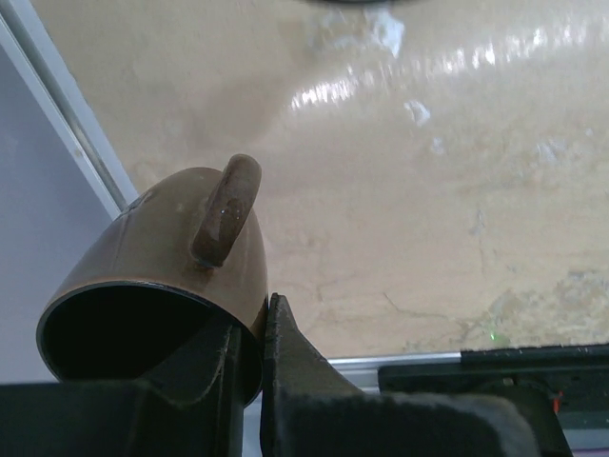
Prompt: Where along the depth axis is point (377, 78), counting from the camera (cm)?
Response: 19.4 cm

Prompt: Depth to point (327, 138), please. Measure in cm.
Response: 21.6 cm

Prompt: what is distance of point (485, 306) to the camera
Measure in cm.
Response: 29.7 cm

Prompt: Looking at this photo, is the brown mug at (157, 248) farther from the camera than point (323, 83)? True or false?
Response: false

Prompt: For this image, determine the depth of point (124, 293). Measure in cm.
Response: 14.0 cm

Prompt: Give me the depth of point (320, 96). Measure in cm.
Response: 20.1 cm

Prompt: How far is point (41, 87) from me, looking through this camera (cm)?
Response: 22.0 cm

Prompt: What's the straight distance from point (377, 78) over to point (485, 306) (cm)?
Response: 18.8 cm

